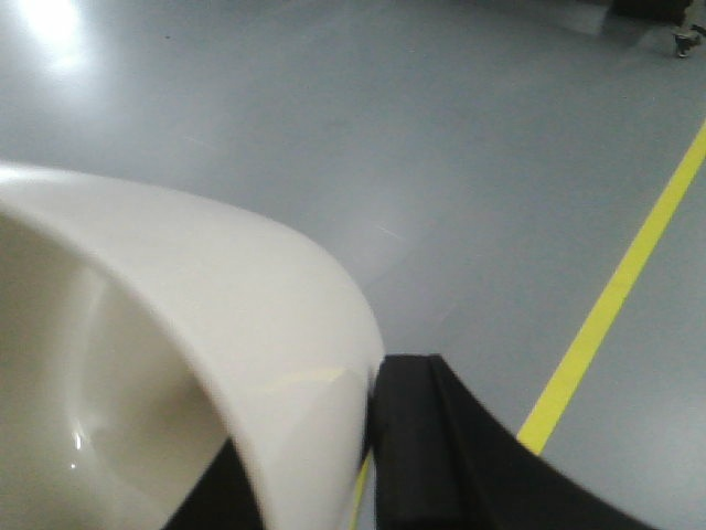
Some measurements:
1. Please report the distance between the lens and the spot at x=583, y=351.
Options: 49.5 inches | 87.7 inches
49.5 inches
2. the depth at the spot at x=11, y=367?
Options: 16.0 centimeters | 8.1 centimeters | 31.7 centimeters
16.0 centimeters
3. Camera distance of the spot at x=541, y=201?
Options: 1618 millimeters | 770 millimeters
1618 millimeters
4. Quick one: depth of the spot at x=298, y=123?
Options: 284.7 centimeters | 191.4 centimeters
191.4 centimeters
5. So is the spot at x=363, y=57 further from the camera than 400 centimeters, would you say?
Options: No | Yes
No
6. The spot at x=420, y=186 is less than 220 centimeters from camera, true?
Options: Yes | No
Yes
